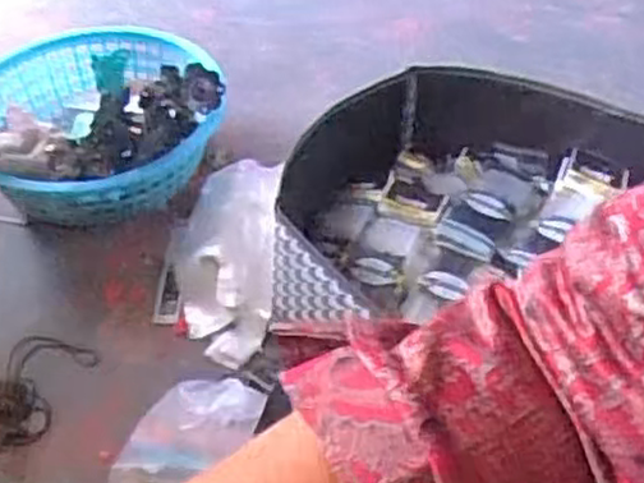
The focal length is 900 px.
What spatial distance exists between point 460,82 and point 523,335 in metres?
0.737

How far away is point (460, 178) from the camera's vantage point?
3.420 feet

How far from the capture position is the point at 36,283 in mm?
1058

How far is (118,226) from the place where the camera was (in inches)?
43.25

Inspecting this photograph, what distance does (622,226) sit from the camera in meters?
0.287

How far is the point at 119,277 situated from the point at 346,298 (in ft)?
1.170

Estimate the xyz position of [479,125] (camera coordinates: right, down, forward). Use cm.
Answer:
(18.3, -13.4, 103.2)

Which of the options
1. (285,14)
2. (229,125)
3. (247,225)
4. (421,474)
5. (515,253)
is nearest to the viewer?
(421,474)

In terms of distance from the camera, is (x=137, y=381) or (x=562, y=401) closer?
(x=562, y=401)

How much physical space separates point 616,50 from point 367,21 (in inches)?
15.52

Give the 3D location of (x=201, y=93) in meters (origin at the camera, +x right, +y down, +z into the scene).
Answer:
(-0.146, -0.179, 1.081)

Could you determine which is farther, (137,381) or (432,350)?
(137,381)

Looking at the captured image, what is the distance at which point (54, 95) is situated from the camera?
1219 mm

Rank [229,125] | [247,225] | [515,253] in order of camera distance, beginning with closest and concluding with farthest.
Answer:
[515,253], [247,225], [229,125]

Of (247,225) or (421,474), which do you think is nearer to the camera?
(421,474)

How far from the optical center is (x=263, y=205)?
3.507 feet

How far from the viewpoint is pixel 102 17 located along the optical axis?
4.852 ft

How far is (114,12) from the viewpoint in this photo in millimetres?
1489

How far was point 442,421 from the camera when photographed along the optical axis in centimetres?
29.4

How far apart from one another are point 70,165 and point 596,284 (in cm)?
82.3

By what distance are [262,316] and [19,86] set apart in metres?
0.490

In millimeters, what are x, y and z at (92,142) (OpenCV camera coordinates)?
(-260, -113, 1025)

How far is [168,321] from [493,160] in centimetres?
41.2
